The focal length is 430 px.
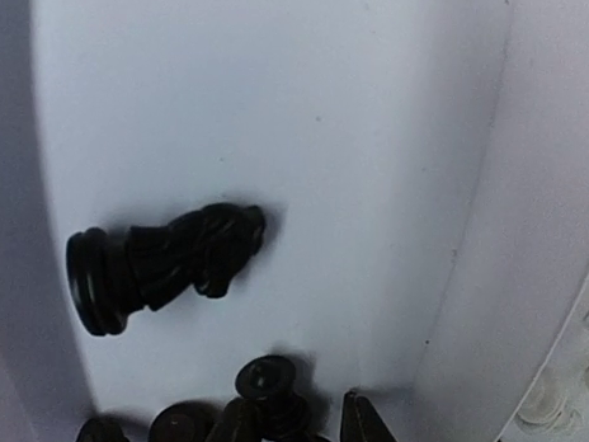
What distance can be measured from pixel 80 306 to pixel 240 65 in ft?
0.14

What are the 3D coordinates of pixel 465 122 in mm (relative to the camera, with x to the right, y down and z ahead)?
(29, -16, 67)

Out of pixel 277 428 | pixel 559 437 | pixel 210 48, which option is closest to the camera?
pixel 210 48

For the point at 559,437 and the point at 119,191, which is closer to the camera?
the point at 119,191

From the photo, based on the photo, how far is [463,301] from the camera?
77 millimetres

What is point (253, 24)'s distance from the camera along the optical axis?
0.187 feet

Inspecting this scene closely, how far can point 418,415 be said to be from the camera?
9.4 centimetres

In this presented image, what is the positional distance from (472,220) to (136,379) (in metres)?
0.08

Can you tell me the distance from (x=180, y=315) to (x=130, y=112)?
39 millimetres

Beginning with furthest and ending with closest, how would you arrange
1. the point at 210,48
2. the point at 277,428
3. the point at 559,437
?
the point at 559,437
the point at 277,428
the point at 210,48

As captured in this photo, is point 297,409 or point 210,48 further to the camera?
point 297,409

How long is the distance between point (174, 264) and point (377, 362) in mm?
51

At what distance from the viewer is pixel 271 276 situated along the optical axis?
77 millimetres

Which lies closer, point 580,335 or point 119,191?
point 119,191

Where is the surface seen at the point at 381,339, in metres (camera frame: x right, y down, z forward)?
(0.018, 0.025, 0.088)

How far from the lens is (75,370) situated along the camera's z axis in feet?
0.28

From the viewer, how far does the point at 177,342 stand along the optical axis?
8.3 cm

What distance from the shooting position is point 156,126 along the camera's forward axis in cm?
6.2

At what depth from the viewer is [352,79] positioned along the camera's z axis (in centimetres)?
6.2

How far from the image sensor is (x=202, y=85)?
60mm

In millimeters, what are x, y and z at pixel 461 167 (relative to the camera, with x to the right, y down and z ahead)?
(29, -9, 71)

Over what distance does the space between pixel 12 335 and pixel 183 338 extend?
0.04 meters

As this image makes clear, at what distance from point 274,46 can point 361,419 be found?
6.9 centimetres
